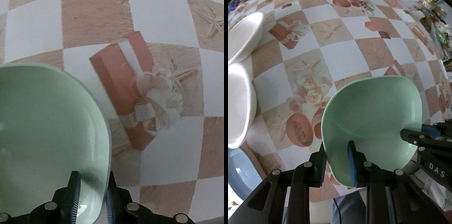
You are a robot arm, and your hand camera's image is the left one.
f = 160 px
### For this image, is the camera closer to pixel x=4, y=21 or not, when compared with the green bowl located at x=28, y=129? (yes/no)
No.

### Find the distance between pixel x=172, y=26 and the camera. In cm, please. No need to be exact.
17 centimetres.

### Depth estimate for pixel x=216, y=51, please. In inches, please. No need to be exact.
7 inches.

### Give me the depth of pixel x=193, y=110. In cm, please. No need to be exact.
17 centimetres.

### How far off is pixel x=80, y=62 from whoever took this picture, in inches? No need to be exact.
7 inches.

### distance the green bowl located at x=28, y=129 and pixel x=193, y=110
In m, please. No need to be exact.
0.18 metres.

